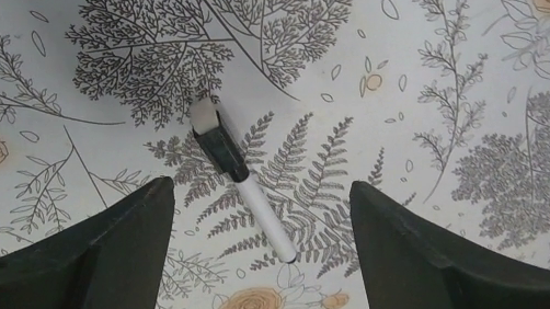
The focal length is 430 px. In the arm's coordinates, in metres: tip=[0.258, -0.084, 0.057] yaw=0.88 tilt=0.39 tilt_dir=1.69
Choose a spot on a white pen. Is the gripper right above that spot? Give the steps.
White pen: pixel (213, 137)
Where the gripper would land: (237, 134)
Error right in the picture ≈ -0.011 m
Error up in the picture ≈ 0.006 m
Picture right, in the arm's axes = (cos(yaw), sin(yaw)) = (cos(0.88), sin(0.88)) = (0.637, 0.771)
Picture up, in the arm's axes = (-sin(yaw), cos(yaw)) = (-0.771, 0.637)
Move = error right · picture right + error up · picture up = -0.011 · (0.637, 0.771) + 0.006 · (-0.771, 0.637) = (-0.012, -0.005) m
New position = tip + move = (0.258, -0.084) + (-0.012, -0.005) = (0.246, -0.089) m
Distance to move = √((-0.012)² + (-0.005)²) = 0.013 m
Lined up (within 0.02 m)? 0.013 < 0.02, so yes
